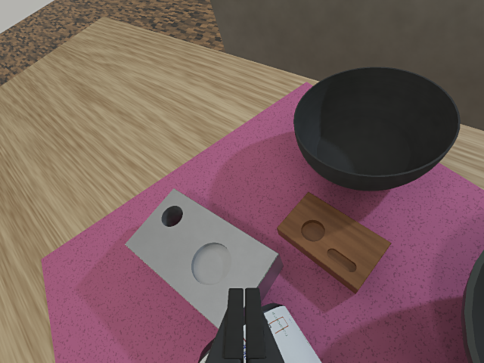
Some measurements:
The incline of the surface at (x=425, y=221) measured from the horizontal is 0 deg.
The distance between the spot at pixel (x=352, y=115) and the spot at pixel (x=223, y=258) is 0.200 m.
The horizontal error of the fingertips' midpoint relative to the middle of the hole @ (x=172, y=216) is 0.115 m.
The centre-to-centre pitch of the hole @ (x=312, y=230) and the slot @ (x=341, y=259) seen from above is 0.031 m.
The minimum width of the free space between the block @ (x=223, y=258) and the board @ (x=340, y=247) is 0.019 m.
